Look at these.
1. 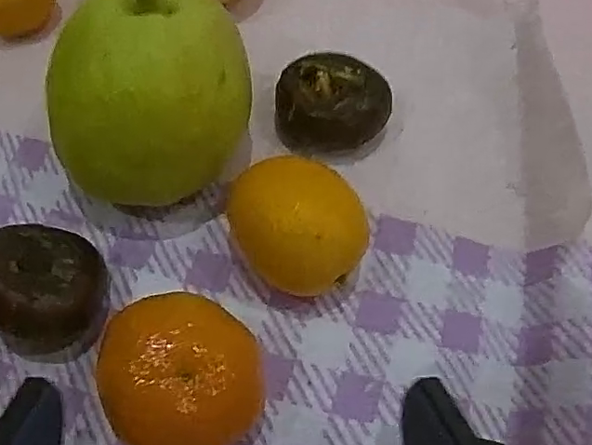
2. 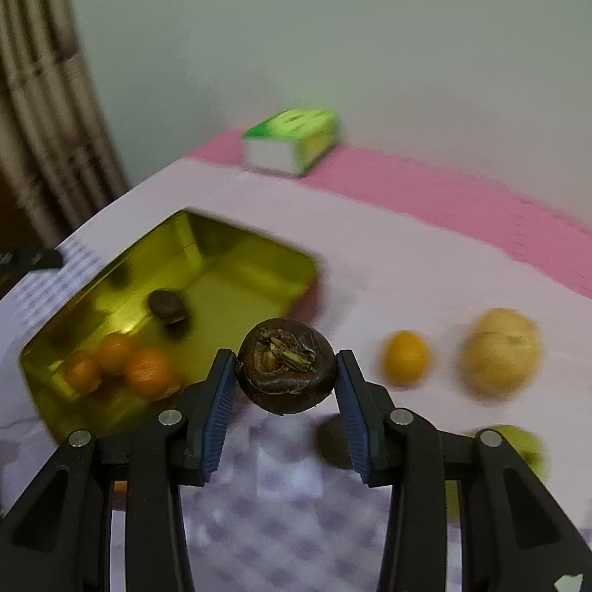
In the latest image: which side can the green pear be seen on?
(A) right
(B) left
A
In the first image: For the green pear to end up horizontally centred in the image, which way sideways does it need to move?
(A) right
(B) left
A
